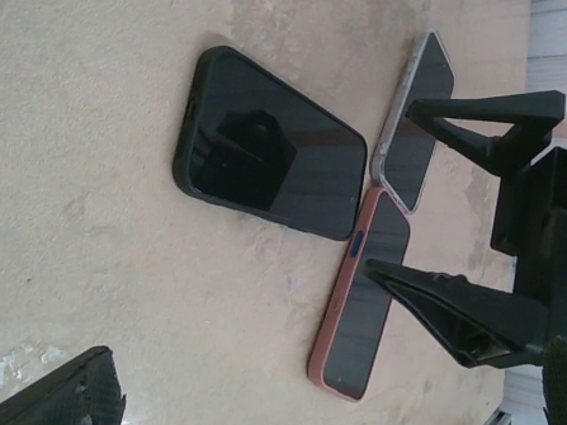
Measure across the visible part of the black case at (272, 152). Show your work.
True size ~ 7.6 cm
Edges: (253, 215), (292, 88)
Size in pixels = sqrt((292 - 253)**2 + (215 - 88)**2) = 133 px
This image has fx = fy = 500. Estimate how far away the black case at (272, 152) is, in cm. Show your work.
Depth = focal length * true size / size in pixels = 500 * 7.6 / 133 = 28.6 cm
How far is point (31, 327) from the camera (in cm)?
17.7
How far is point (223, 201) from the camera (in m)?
0.242
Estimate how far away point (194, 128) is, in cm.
22.4
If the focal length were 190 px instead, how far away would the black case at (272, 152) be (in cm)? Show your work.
Depth = focal length * true size / size in pixels = 190 * 7.6 / 133 = 10.9 cm
